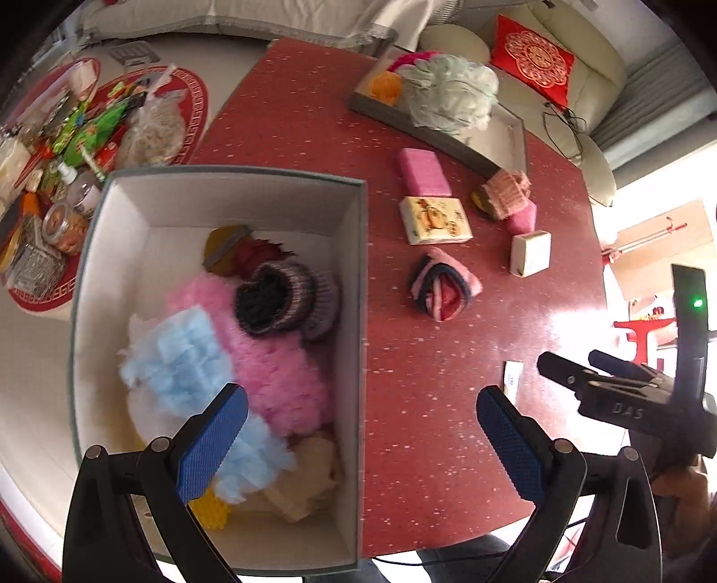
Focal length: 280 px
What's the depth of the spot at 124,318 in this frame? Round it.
~19 centimetres
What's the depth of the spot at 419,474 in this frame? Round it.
~27 centimetres
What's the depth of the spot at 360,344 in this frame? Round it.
~18 centimetres
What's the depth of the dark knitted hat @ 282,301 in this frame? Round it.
~18 centimetres
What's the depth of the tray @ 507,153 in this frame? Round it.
~39 centimetres
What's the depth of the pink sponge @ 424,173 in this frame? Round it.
~30 centimetres
